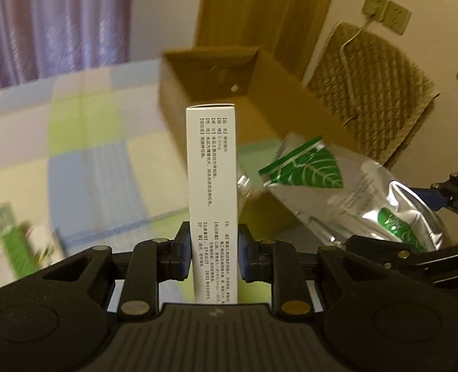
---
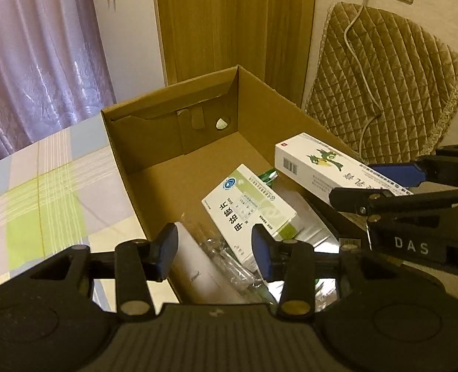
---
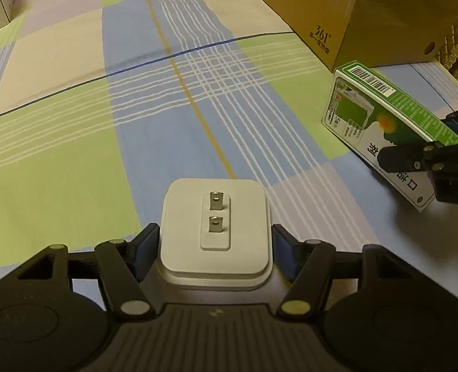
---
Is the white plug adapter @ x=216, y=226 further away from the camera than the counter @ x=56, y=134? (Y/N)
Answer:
N
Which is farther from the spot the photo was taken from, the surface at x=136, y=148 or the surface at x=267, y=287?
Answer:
the surface at x=136, y=148
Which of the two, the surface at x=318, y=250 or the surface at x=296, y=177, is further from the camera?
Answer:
the surface at x=296, y=177
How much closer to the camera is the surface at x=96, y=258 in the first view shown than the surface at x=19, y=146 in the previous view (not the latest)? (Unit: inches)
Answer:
42.0 inches
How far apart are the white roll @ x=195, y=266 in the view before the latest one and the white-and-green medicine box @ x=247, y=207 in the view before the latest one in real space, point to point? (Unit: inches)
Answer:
3.2 inches
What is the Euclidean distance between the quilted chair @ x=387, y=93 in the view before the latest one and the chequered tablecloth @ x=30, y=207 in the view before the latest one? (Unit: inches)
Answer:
31.5 inches
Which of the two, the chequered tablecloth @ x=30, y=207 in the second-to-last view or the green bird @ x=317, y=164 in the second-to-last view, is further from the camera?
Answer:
the chequered tablecloth
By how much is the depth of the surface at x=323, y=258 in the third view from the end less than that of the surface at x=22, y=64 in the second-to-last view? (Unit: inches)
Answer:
32.9 inches
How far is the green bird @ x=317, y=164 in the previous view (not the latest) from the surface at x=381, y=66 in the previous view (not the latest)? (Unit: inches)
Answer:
21.2 inches
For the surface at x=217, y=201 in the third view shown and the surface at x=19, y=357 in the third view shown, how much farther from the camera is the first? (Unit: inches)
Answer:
4.1 inches
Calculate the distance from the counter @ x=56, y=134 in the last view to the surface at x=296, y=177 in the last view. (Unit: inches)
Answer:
8.0 inches
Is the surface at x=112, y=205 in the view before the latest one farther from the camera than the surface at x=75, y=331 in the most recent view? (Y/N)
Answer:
Y
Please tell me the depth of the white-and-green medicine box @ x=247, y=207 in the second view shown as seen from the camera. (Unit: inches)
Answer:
11.4 inches
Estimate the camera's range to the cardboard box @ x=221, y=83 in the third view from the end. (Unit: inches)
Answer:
21.6 inches
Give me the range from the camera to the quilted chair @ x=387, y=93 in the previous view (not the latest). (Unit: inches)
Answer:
22.7 inches
